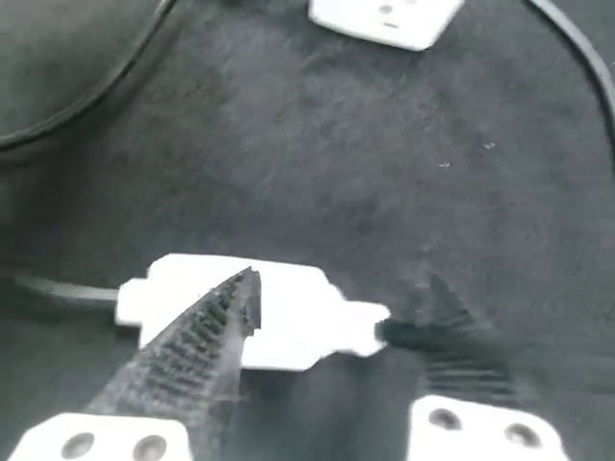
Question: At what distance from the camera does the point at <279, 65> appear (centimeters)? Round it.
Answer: around 16 cm

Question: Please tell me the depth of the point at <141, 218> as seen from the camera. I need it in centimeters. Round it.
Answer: around 14 cm

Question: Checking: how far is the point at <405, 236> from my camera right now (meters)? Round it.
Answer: around 0.16 m

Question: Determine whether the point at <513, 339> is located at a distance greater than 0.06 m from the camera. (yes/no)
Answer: yes

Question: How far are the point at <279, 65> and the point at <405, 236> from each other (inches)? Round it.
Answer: around 3 in

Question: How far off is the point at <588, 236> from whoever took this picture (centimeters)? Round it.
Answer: around 18 cm

